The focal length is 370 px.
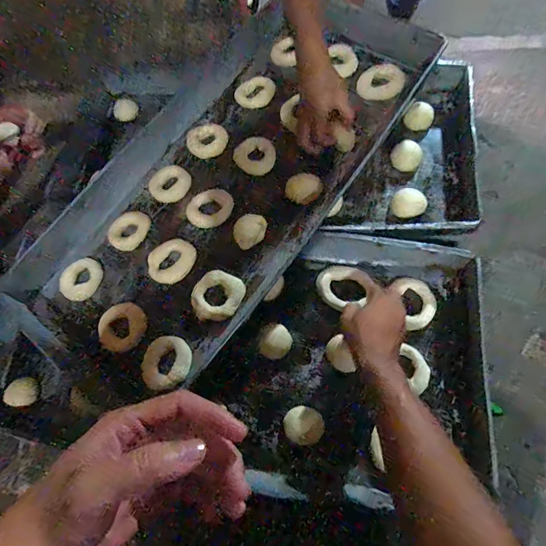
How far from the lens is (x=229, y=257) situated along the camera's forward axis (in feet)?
2.089

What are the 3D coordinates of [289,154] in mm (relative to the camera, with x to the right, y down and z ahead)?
(30, -219, 687)

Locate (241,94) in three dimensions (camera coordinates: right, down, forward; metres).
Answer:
(-0.064, -0.365, 0.753)

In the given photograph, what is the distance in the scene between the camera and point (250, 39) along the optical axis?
732 millimetres

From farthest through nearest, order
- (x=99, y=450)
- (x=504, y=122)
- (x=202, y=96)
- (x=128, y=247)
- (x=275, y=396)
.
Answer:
1. (x=504, y=122)
2. (x=202, y=96)
3. (x=128, y=247)
4. (x=275, y=396)
5. (x=99, y=450)

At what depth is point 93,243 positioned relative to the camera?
706mm

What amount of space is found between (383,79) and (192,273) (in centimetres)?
51.5

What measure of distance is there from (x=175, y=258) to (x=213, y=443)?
44.9 centimetres

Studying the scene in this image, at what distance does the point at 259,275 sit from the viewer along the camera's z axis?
0.622 meters

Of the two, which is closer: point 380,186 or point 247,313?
point 247,313

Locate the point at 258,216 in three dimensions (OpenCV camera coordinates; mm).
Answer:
(-26, -98, 645)

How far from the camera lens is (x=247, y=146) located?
70.1 centimetres

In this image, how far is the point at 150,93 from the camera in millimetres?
684

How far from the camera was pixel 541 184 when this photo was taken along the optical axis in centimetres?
78.7

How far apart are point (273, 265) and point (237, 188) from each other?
16.8 centimetres

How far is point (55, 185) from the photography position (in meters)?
0.590

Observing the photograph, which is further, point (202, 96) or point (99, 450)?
point (202, 96)

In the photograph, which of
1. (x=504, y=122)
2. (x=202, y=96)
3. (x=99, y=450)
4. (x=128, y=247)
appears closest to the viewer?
(x=99, y=450)

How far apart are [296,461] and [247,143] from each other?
541 mm

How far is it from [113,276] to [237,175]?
29.1 centimetres

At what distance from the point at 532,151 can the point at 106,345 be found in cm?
91.6

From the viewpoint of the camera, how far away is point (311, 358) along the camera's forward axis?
0.609 metres
